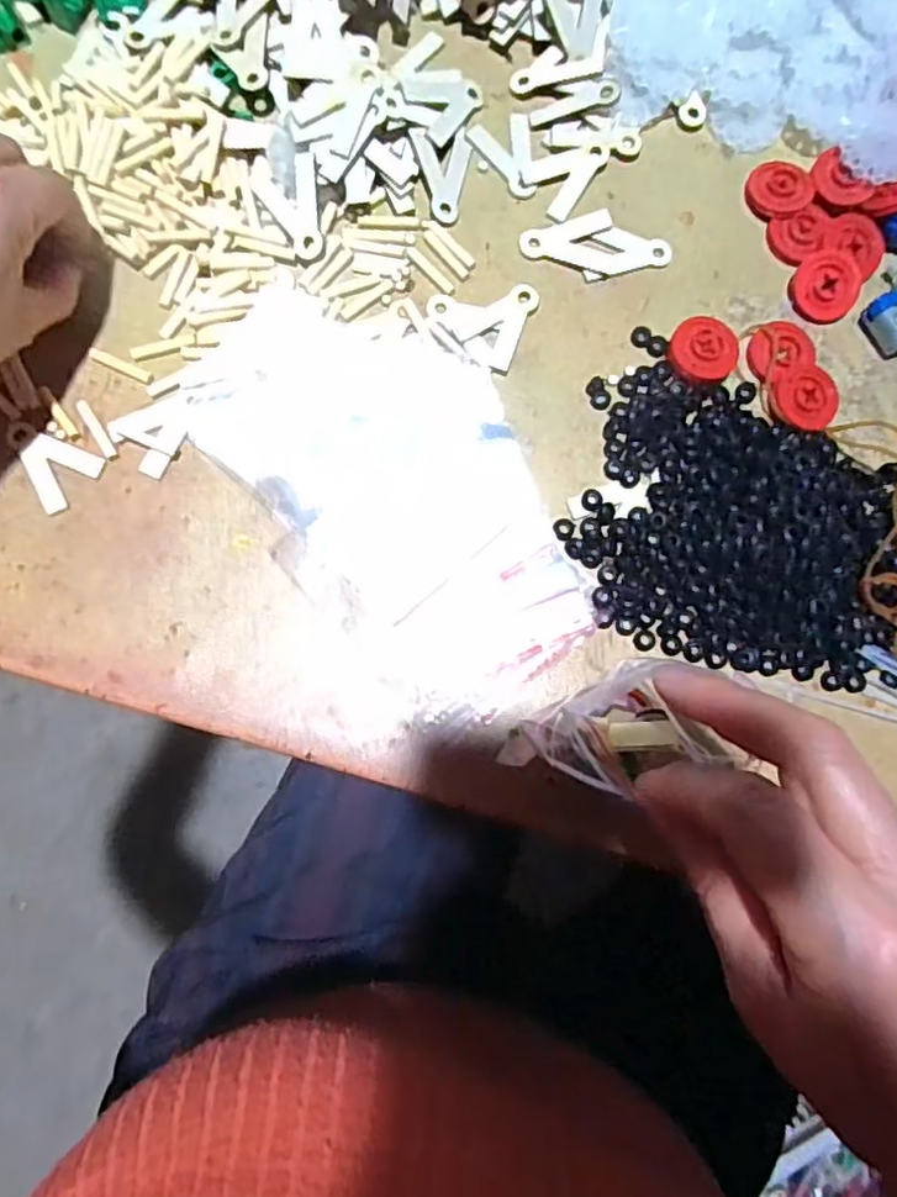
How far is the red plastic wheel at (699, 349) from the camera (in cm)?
34.9
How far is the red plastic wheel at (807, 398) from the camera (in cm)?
35.0
